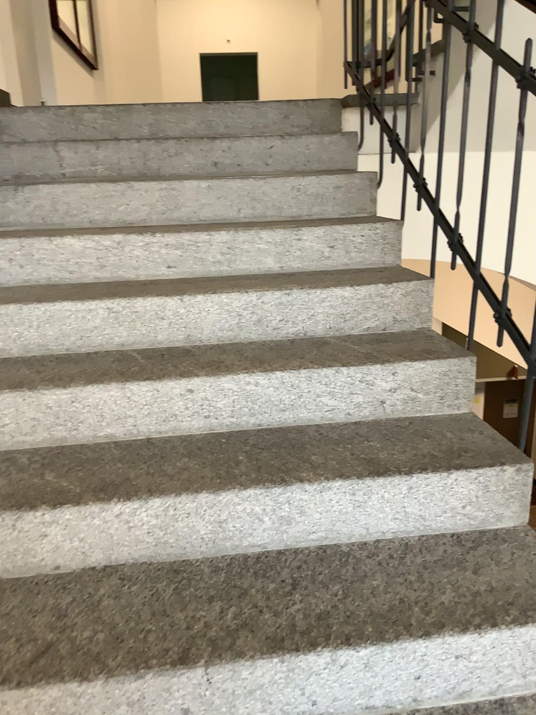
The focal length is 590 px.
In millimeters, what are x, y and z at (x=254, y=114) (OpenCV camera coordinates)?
(-60, -1109, 2801)

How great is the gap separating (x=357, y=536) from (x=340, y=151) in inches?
71.6

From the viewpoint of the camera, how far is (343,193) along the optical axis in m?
2.29

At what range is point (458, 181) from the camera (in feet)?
7.27

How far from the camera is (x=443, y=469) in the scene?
133 cm

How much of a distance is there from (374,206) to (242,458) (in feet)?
4.31

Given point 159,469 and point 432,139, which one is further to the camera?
point 432,139

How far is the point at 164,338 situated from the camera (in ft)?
5.69

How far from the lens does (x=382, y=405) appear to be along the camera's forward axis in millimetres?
1558

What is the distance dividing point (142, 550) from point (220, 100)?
2.42 meters

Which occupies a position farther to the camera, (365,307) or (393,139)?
(393,139)

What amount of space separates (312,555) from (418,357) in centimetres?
65

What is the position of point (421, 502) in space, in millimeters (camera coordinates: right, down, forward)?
(344, 340, 1319)

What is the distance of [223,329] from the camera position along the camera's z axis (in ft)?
5.75

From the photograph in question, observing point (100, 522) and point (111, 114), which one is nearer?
point (100, 522)

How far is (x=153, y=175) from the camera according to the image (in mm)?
2375

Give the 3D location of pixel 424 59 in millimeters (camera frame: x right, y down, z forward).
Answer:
(674, -1244, 2539)

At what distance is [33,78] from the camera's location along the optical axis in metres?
3.08

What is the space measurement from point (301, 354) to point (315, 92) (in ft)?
7.01

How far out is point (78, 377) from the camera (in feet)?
5.03

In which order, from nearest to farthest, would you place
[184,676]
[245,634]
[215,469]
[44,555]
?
[184,676] < [245,634] < [44,555] < [215,469]

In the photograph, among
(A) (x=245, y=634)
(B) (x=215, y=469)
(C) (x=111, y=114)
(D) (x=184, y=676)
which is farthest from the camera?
(C) (x=111, y=114)

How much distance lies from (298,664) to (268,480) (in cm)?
38
